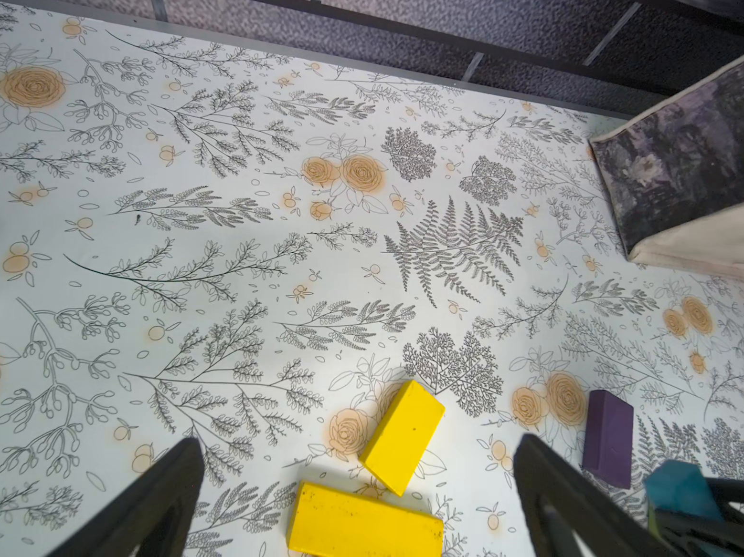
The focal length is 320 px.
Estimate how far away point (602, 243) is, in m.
0.35
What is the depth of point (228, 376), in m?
0.21
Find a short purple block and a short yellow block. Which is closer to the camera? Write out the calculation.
Short purple block: pixel (608, 432), depth ≈ 25.1 cm
Short yellow block: pixel (392, 454), depth ≈ 20.5 cm
Depths: 20.5 < 25.1
Closer to the camera: short yellow block
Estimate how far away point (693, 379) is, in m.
0.31
